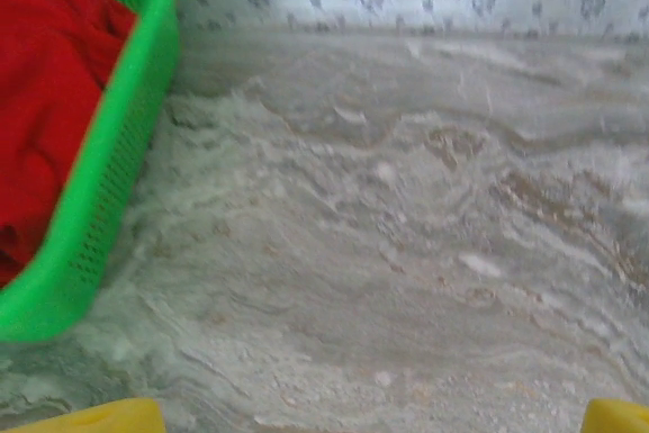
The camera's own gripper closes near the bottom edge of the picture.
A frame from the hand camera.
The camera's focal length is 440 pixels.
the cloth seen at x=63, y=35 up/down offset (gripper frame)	8.1 centimetres up
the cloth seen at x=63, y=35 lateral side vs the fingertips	left
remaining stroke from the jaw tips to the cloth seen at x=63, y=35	26.6 centimetres
